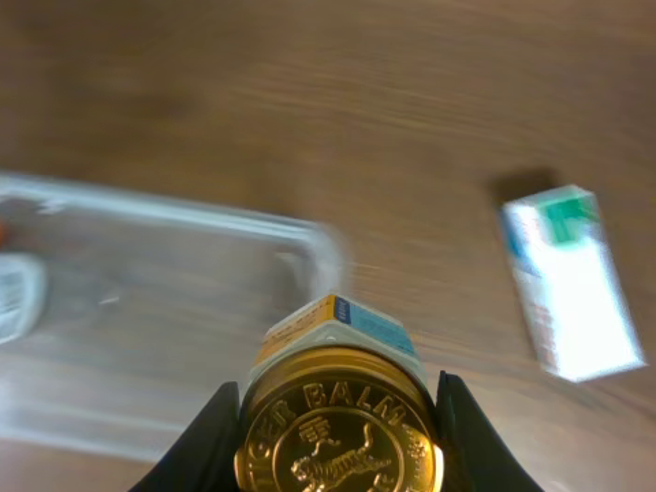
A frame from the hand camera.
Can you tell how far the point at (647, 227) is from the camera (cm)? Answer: 33.3 centimetres.
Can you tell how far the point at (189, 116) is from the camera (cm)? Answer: 33.0 centimetres.
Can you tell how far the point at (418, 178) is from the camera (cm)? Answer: 33.2 centimetres.
